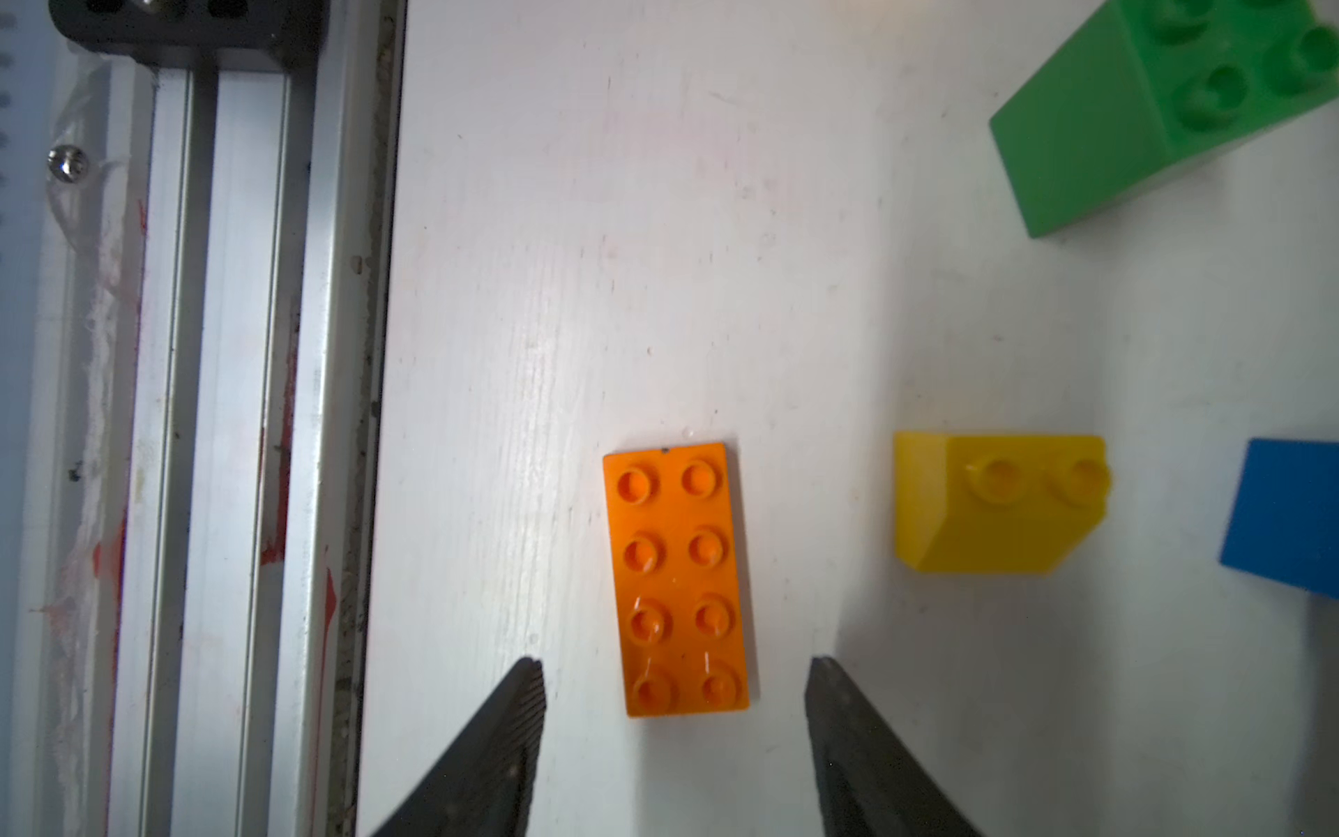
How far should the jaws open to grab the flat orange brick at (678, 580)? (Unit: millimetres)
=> Looks like 32 millimetres.
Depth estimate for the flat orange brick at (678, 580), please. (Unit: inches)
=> Depth: 4.8 inches.
